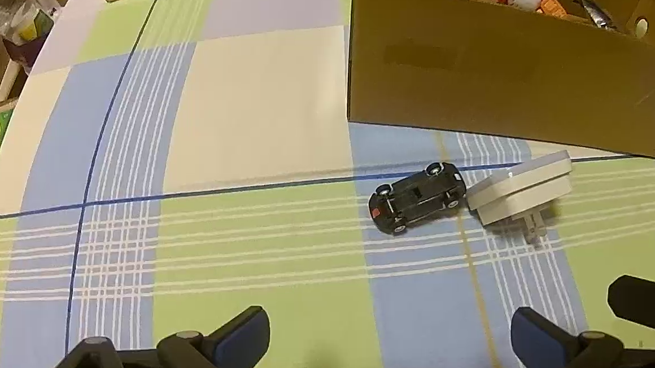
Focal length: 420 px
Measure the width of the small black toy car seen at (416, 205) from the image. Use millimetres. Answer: Probably around 32mm.
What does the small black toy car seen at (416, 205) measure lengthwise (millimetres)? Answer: I make the small black toy car seen at (416, 205) about 67mm.
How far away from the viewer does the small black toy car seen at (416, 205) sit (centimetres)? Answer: Roughly 28.2cm from the viewpoint.
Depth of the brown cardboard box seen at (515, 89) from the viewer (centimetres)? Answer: 28.5cm.
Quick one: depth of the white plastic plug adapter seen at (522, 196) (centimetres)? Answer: About 25.1cm.
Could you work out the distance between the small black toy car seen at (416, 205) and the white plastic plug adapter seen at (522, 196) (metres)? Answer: I'd say 0.071m.
